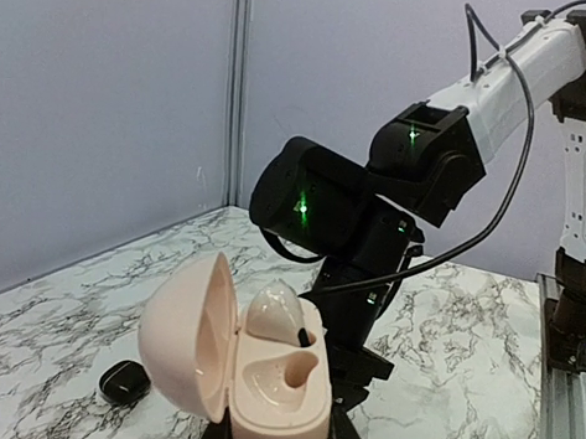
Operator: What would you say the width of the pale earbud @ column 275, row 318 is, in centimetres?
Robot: About 1.2 centimetres.
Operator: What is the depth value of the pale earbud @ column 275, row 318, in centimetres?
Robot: About 9.3 centimetres.
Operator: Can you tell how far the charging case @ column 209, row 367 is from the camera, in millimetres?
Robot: About 78 millimetres.
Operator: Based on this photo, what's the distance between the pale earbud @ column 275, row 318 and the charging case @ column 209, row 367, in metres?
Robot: About 0.021 metres.
